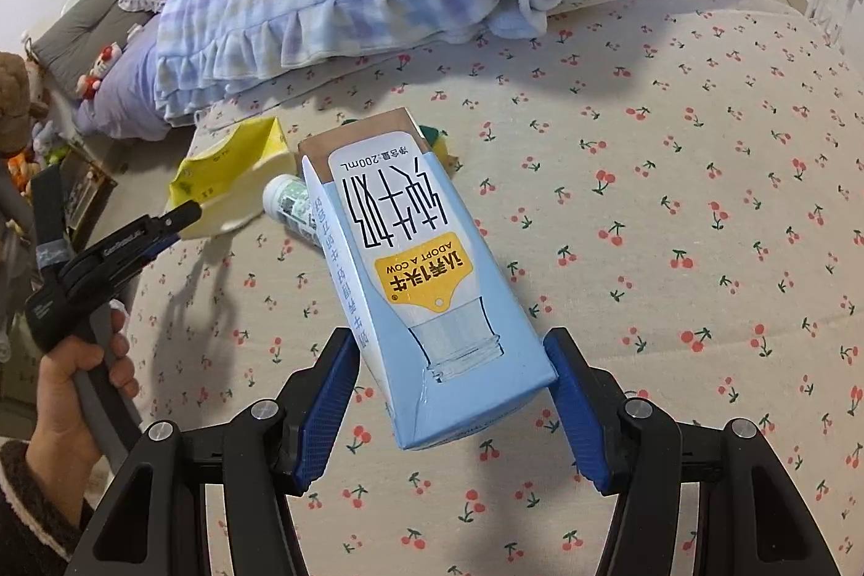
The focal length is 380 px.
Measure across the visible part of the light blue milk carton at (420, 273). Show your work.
Real span ≈ 4.7 cm
Edge pixels: (342, 305), (487, 246)
Span in the image = √((487 − 342)² + (305 − 246)²) = 157 px
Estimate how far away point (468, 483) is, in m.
0.169
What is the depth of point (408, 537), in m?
0.161
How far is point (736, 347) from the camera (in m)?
0.155
